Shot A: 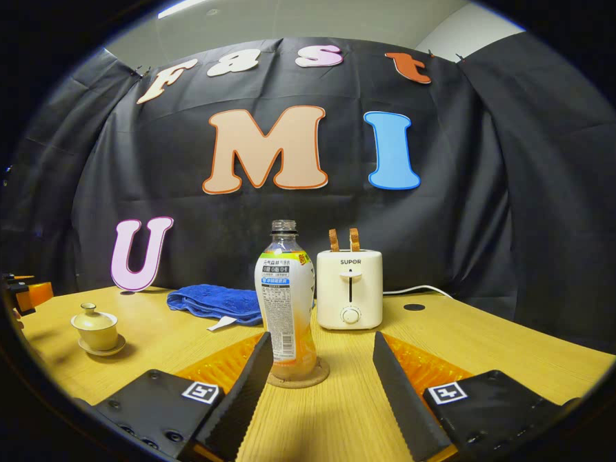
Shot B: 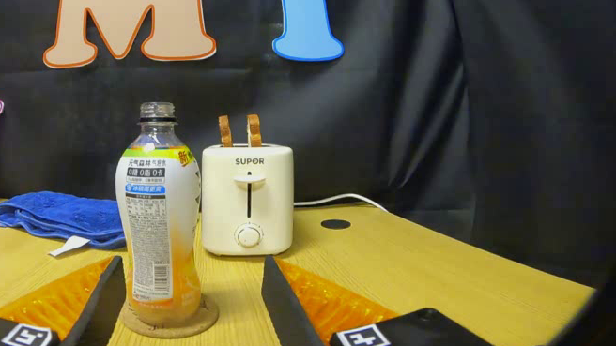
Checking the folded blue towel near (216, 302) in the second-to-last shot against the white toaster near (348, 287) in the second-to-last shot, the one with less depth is the white toaster.
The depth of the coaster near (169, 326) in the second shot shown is 11.3cm.
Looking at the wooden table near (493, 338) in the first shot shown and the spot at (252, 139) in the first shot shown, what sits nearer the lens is the wooden table near (493, 338) in the first shot shown.
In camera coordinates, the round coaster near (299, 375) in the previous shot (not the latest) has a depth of 11.2cm.
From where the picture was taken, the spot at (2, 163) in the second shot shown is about 24.2cm away.
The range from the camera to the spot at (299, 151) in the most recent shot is 33.7cm.
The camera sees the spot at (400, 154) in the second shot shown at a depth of 35.6cm.
